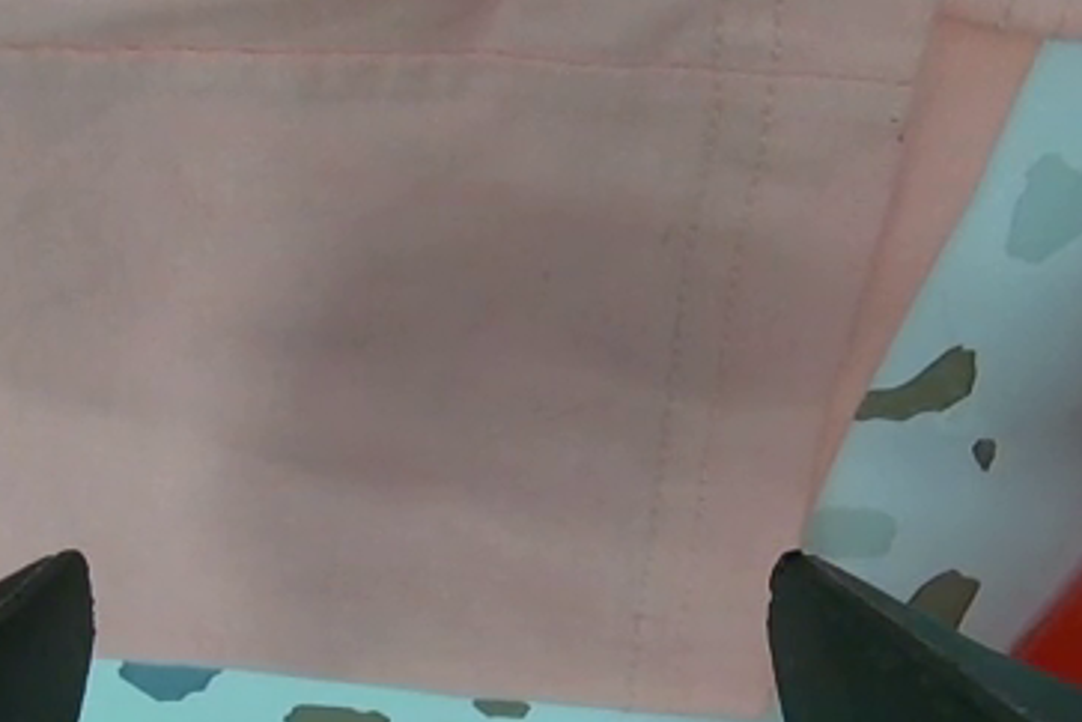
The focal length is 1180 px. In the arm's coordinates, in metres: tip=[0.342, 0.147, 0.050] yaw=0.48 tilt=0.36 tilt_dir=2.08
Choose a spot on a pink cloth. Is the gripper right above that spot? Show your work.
Pink cloth: at (290, 159)
Spot straight below the gripper: (432, 429)
Offset right in the image ≈ -0.019 m
Offset up in the image ≈ 0.043 m
Image right, in the arm's axes = (cos(yaw), sin(yaw)) = (cos(0.48), sin(0.48)) = (0.887, 0.462)
Image up, in the arm's axes = (-sin(yaw), cos(yaw)) = (-0.462, 0.887)
Move = offset right · image right + offset up · image up = -0.019 · (0.887, 0.462) + 0.043 · (-0.462, 0.887) = (-0.037, 0.029) m
Goal = tip + move = (0.342, 0.147) + (-0.037, 0.029) = (0.305, 0.176) m
Length of the move = √((-0.037)² + 0.029²) = 0.047 m
Lined up (within 0.02 m)? 0.047 ≥ 0.02, so no
